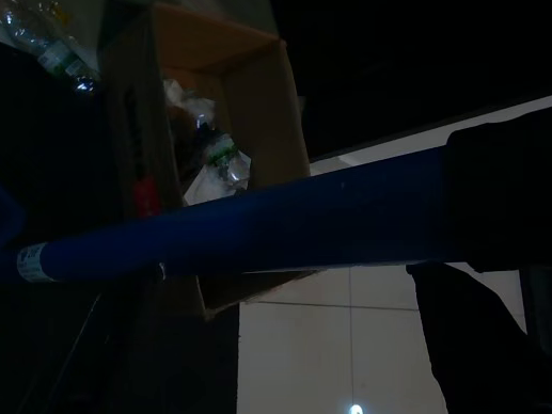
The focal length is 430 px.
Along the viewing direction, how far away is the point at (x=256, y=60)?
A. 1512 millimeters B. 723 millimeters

B.

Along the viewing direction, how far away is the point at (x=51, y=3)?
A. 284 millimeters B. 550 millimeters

B.

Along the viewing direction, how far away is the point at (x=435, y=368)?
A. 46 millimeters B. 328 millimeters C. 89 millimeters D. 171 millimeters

C.

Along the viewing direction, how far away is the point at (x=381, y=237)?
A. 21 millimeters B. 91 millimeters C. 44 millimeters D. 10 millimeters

B.

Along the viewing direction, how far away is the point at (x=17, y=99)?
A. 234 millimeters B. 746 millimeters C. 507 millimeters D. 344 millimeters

C.

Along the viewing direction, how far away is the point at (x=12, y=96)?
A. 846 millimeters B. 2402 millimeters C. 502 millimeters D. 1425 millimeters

C.

